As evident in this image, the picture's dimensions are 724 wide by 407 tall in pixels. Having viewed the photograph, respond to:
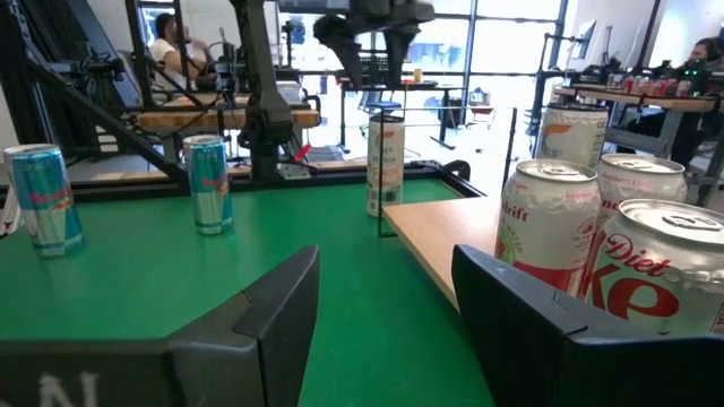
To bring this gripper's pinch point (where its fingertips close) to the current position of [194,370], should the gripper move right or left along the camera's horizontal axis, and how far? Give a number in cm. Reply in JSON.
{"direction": "left", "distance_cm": 2.9}

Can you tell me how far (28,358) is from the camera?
3.5cm

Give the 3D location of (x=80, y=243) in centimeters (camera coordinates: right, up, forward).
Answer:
(-37.9, -5.3, 49.3)

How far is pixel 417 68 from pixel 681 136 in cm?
204.8

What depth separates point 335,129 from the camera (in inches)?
134.72

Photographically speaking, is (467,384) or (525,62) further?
(525,62)

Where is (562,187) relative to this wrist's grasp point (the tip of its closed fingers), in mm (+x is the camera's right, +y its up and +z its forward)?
(123, 30, 136)

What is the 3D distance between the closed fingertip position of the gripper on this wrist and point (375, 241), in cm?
41.8

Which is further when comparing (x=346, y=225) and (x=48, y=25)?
(x=48, y=25)

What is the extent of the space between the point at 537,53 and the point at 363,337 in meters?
3.95

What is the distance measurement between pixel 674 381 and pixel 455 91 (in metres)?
3.75

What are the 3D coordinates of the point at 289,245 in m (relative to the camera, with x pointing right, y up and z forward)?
(-0.101, -0.058, 0.512)

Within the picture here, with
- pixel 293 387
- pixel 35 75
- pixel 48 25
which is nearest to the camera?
pixel 293 387

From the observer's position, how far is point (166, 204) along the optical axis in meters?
0.65

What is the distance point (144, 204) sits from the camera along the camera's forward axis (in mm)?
651

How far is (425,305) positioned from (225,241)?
295 millimetres

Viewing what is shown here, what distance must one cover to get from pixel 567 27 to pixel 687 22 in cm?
103.3

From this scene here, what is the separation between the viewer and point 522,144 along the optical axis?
3421mm

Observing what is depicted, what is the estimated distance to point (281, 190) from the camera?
717 mm

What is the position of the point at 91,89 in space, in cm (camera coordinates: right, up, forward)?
(-110.4, 46.5, 148.9)

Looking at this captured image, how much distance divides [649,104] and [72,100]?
2.61 metres

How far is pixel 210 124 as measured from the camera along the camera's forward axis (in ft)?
5.05

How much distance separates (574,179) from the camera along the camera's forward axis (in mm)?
251

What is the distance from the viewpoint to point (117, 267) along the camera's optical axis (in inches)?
17.88

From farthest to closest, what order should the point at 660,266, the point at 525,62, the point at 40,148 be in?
the point at 525,62, the point at 40,148, the point at 660,266

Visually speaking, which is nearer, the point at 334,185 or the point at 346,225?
the point at 346,225

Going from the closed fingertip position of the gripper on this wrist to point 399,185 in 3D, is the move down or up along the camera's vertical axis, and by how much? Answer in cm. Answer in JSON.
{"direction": "up", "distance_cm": 4.7}
